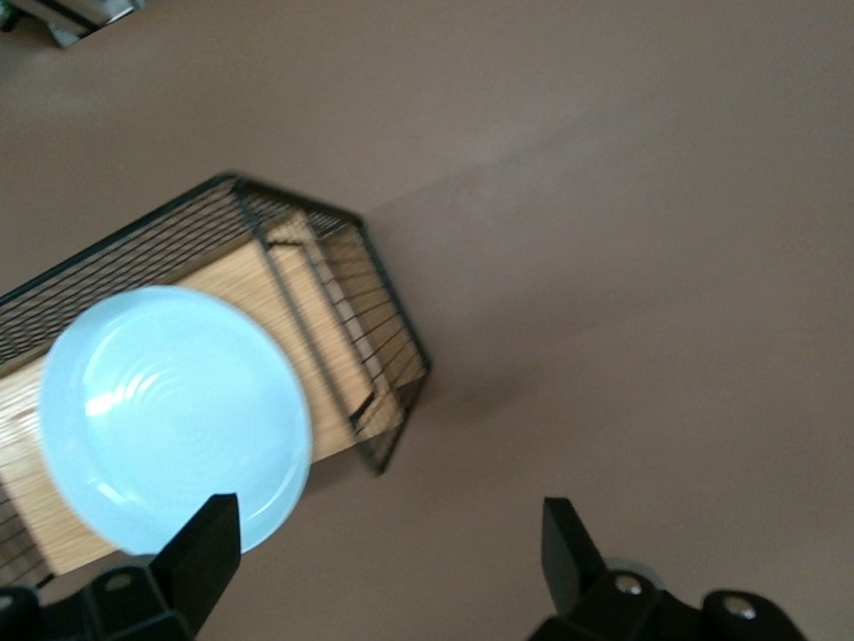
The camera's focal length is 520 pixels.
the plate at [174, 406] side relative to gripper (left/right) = left
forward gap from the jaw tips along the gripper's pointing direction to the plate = 16.7cm
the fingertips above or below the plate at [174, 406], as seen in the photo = below
